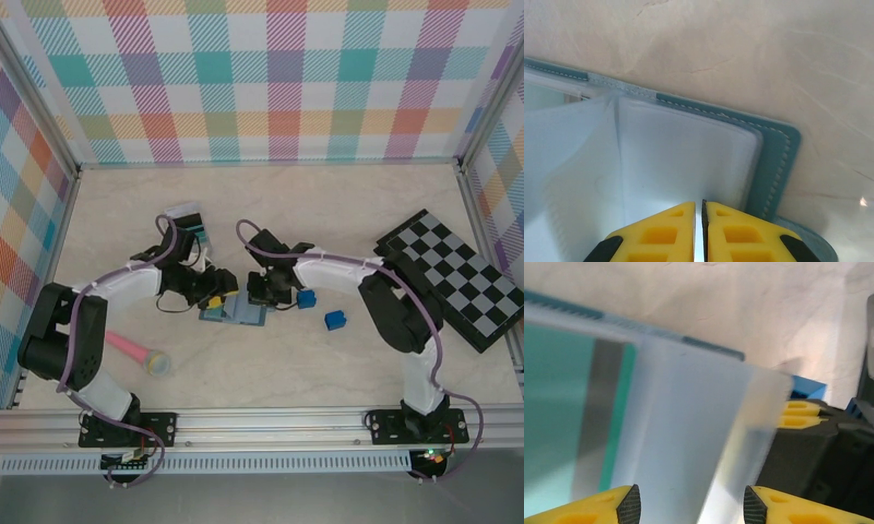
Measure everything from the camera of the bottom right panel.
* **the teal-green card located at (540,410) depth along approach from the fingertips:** 10 millimeters
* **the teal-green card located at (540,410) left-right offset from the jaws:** Left 53 millimeters
